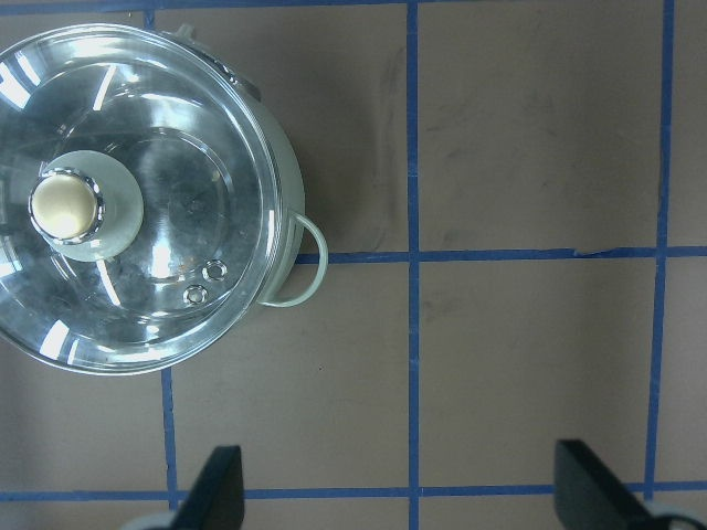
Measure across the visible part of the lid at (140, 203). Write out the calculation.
Real span ≈ 23.2 cm
Edges: (140, 30), (140, 371)
Span in pixels = 371 - 30 = 341 px
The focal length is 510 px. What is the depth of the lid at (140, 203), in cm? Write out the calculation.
Depth = focal length * real span / span in pixels = 510 * 23.2 / 341 = 34.7 cm
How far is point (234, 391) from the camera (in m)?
0.505
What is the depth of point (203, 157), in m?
0.379
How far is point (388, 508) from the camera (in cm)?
51.6
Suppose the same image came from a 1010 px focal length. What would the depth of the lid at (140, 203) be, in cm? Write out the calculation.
Depth = focal length * real span / span in pixels = 1010 * 23.2 / 341 = 68.7 cm
